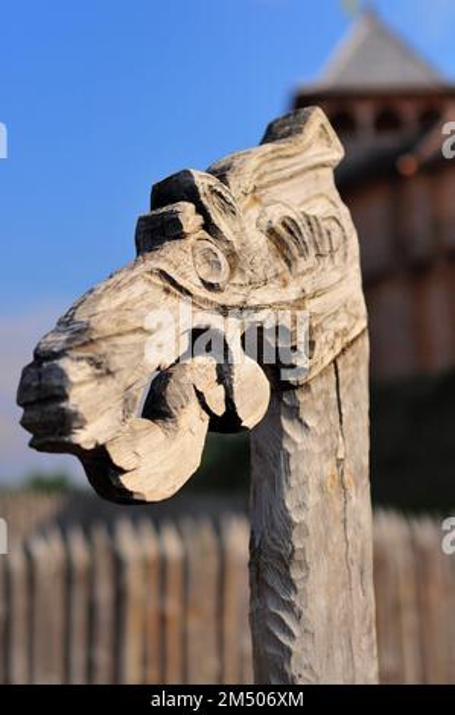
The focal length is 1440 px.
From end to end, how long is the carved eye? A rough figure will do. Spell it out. Six centimetres.
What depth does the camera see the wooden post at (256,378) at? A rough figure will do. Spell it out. One hundred sixty-six centimetres.
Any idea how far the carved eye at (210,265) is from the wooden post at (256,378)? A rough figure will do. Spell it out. Fourteen centimetres.
